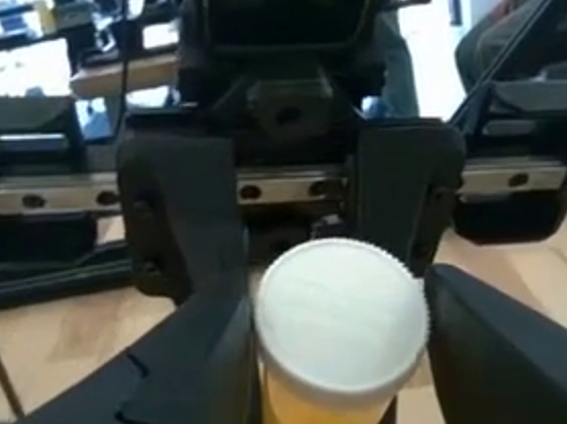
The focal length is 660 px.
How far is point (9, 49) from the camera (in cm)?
382.3
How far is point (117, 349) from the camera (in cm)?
55.0
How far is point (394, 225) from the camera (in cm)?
16.9
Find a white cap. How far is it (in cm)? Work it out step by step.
Pixel: (339, 300)
Edges: (341, 239), (341, 404)
Size in the image = 404 - 239 = 165 px
True size: about 2.6 cm
Depth = focal length * true size / size in the image = 660 * 2.6 / 165 = 10.4 cm
